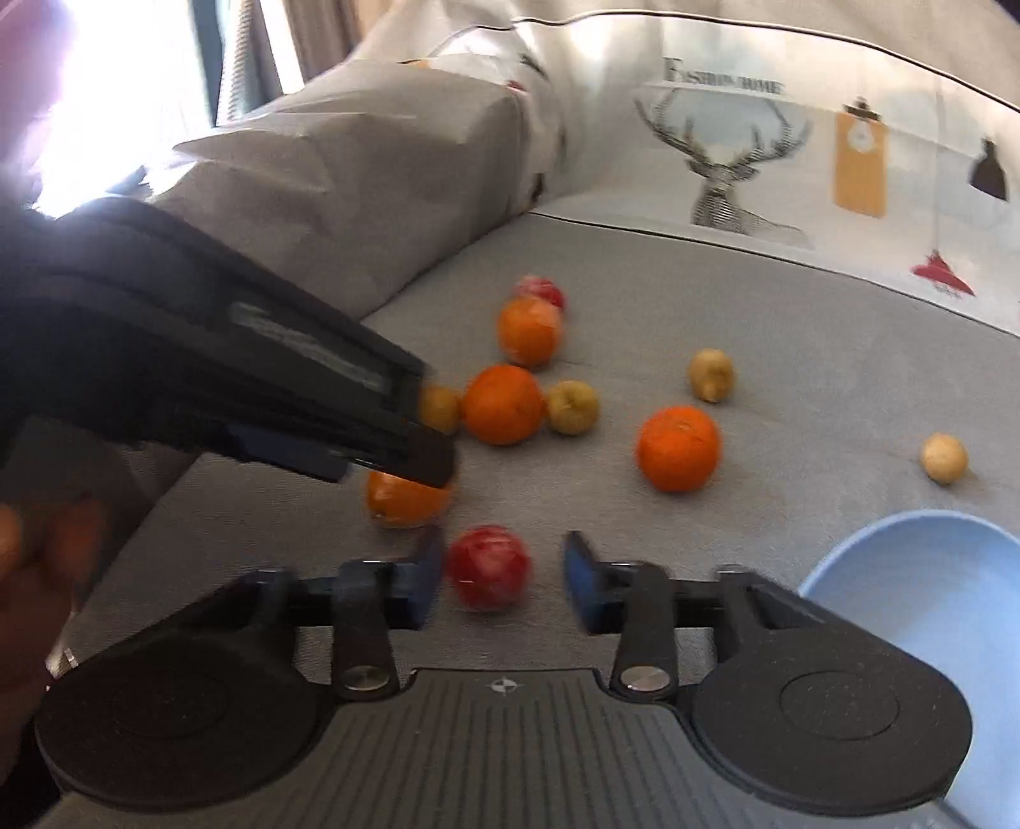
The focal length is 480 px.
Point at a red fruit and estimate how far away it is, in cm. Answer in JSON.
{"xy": [533, 286], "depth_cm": 29.3}
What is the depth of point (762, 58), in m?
0.33
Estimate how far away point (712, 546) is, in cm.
18.3
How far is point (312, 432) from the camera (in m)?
0.09
